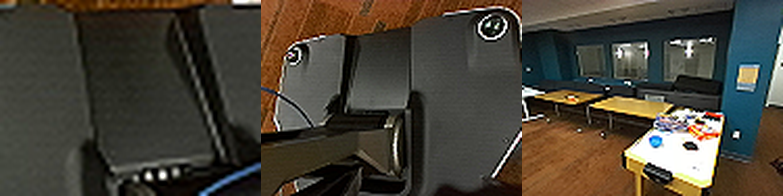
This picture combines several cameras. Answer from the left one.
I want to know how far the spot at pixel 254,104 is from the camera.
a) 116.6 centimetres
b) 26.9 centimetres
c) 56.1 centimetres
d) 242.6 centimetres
c

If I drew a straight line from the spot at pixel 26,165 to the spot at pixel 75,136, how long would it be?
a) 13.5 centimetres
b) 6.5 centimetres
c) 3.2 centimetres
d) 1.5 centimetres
b

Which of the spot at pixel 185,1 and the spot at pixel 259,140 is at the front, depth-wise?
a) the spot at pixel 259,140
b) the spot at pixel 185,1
a

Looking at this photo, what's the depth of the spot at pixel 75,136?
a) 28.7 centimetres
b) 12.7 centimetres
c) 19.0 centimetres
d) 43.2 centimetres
d

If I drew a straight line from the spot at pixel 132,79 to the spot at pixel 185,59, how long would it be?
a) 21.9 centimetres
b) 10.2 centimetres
b

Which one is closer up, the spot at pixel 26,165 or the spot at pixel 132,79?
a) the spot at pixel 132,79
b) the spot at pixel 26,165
b

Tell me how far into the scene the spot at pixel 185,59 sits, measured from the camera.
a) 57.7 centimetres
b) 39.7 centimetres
a

